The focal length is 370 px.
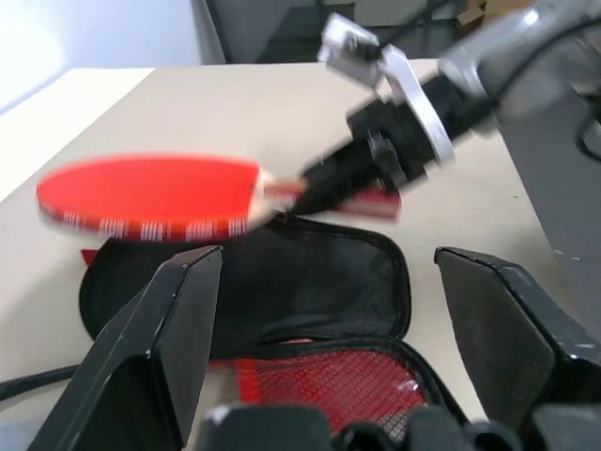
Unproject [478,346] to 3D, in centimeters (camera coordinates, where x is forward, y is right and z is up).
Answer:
(8.0, 3.9, -2.6)

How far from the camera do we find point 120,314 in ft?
0.215

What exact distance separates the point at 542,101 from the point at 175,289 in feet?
0.805

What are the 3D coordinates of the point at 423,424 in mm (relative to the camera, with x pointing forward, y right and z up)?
(53, 18, -29)

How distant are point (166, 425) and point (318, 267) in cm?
26.6

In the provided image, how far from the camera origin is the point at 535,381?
63mm

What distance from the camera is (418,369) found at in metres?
0.239

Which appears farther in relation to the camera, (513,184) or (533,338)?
(513,184)

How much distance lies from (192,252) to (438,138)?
0.177 metres

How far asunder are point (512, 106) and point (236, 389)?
25.7 cm

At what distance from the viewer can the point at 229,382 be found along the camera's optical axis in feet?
0.853

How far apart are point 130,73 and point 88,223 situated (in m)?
0.702

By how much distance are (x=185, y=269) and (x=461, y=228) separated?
328 millimetres

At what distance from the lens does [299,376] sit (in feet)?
0.805

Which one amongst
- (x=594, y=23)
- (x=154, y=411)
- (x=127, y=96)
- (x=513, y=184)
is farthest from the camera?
(x=127, y=96)

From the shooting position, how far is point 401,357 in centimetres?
24.6

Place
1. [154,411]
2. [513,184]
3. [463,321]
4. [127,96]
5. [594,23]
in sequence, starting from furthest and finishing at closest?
1. [127,96]
2. [513,184]
3. [594,23]
4. [463,321]
5. [154,411]

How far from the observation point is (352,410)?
224 millimetres

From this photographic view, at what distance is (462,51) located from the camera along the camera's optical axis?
227 mm

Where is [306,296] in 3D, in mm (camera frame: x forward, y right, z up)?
(306, 6, -57)

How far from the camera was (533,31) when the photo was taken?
211 millimetres

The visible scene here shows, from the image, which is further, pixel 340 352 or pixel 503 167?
pixel 503 167
